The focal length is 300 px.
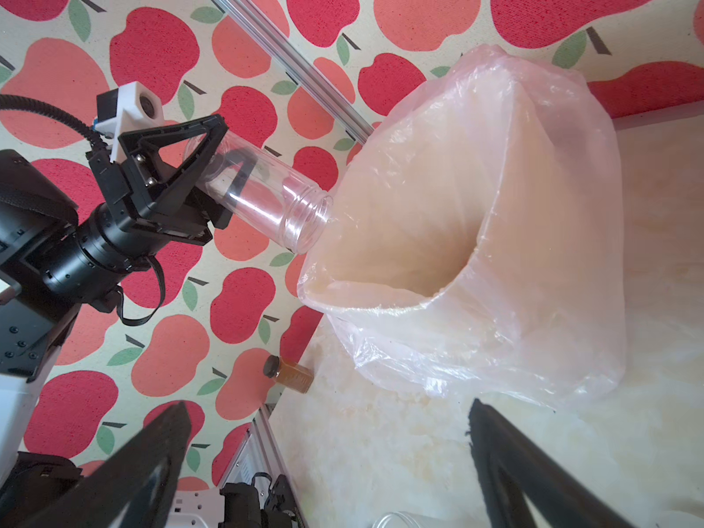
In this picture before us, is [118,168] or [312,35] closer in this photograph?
[118,168]

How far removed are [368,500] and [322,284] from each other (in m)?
0.340

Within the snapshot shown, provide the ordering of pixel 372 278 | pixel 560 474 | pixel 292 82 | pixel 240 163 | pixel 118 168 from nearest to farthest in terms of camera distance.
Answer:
pixel 560 474 < pixel 118 168 < pixel 240 163 < pixel 372 278 < pixel 292 82

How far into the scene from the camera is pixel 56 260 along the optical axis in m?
0.207

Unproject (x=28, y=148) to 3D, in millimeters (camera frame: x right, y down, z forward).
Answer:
(-585, -194, 476)

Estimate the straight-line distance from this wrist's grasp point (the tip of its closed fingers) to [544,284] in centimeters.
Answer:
15.5

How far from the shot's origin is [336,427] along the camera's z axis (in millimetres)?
558

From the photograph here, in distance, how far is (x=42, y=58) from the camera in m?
0.467

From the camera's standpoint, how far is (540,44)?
0.438 metres

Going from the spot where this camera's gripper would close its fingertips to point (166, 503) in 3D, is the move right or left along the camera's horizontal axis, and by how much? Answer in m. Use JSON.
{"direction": "left", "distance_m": 0.047}

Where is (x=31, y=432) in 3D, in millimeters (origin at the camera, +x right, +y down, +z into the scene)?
(-649, 318, 549)

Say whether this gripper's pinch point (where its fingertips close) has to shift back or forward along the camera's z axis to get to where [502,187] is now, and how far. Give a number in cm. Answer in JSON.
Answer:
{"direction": "forward", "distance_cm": 8.2}

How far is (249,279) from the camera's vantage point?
716 millimetres

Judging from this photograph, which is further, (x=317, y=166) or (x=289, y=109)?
(x=317, y=166)

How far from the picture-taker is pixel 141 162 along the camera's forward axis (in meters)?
0.188

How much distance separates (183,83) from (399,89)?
0.459 meters

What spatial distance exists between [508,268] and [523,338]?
0.134 feet

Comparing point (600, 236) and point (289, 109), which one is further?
point (289, 109)

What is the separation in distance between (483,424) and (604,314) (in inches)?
5.57

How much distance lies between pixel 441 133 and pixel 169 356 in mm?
700

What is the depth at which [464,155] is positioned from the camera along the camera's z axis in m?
0.306

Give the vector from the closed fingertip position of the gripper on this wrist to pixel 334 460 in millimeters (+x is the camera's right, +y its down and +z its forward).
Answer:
(-25, 271, 429)

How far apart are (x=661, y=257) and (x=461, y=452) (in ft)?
0.969

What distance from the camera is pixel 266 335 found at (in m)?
0.764

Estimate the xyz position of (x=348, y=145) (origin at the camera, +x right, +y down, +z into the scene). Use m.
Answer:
(-0.013, -0.299, 0.791)

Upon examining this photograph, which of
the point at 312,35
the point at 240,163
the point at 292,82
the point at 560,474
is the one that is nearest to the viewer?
the point at 560,474

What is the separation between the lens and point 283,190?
0.753 feet
